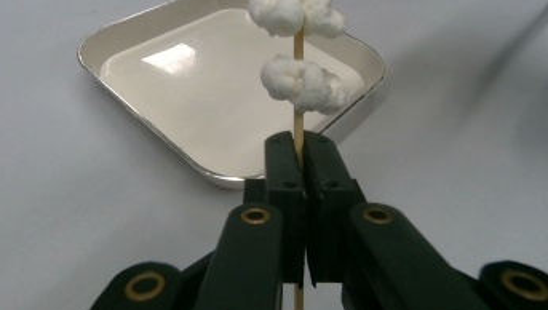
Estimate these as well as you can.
**Find the depth of the tray located at (186, 99). Answer in metres. Return JSON.**
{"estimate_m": 0.203}

**Give me the range from the camera to the spot at (162, 29). Answer in metres. Return JSON.**
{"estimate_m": 0.239}

**Is it the case that the spot at (197, 206) is closer to the camera than the spot at (411, 85)? Return JSON.**
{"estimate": true}

